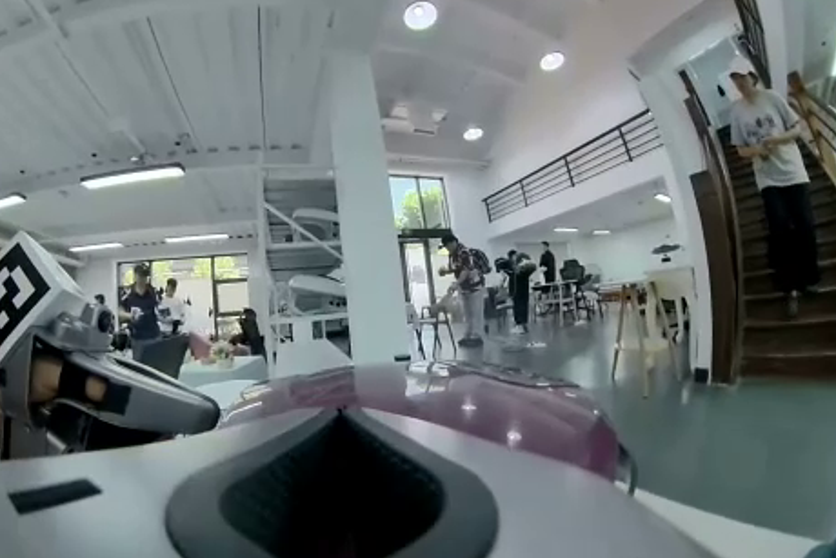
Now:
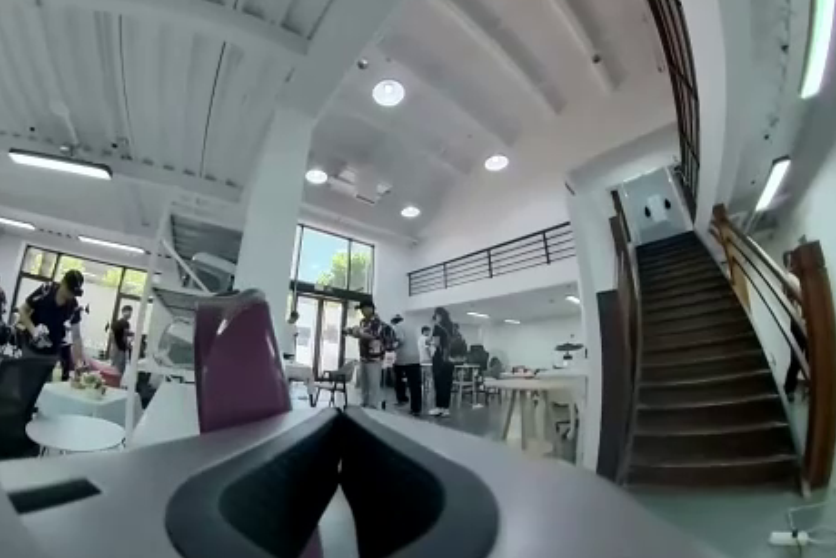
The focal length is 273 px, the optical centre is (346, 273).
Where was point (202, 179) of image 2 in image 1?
[268, 150]
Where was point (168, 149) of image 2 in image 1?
[229, 131]
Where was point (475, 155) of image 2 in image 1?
[526, 59]
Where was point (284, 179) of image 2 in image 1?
[359, 120]
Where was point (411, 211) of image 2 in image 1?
[474, 133]
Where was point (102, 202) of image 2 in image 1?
[179, 201]
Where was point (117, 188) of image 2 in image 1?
[190, 183]
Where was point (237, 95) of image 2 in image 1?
[283, 57]
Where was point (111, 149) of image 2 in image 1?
[176, 148]
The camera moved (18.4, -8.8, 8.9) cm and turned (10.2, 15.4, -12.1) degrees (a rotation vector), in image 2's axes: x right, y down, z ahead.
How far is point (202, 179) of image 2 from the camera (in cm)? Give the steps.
In image 1: (268, 150)
Lens distortion: too large to triangulate
Estimated depth ≈ 283.1 cm
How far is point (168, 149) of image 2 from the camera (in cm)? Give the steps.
In image 1: (229, 131)
Lens distortion: too large to triangulate
Estimated depth ≈ 232.6 cm
